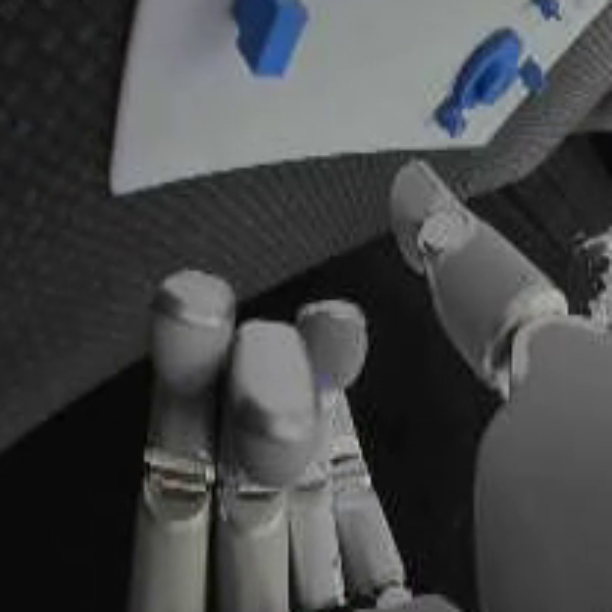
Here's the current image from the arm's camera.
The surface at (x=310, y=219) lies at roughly 31 centimetres from the camera.
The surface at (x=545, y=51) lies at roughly 30 centimetres from the camera.
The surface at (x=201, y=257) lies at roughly 25 centimetres from the camera.
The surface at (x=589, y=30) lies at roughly 32 centimetres from the camera.
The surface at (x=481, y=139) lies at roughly 40 centimetres from the camera.
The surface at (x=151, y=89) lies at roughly 14 centimetres from the camera.
